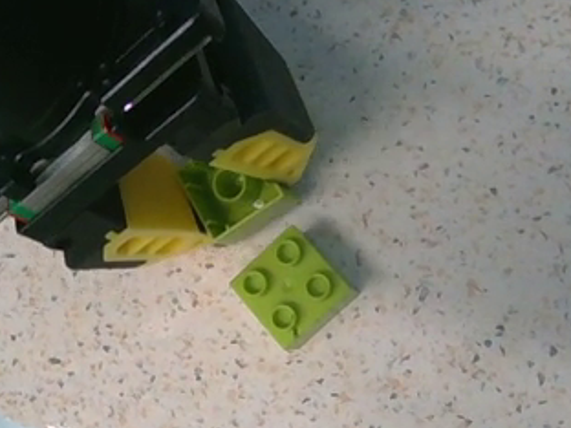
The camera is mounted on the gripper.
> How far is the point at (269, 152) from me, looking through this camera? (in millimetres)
223 mm
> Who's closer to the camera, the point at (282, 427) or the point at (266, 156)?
The point at (266, 156)
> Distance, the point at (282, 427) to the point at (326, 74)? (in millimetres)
135 mm
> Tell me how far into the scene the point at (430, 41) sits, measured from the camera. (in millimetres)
272 mm
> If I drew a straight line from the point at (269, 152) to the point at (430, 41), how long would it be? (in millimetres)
88 mm
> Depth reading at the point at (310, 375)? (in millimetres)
261 mm
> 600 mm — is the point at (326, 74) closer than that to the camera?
Yes
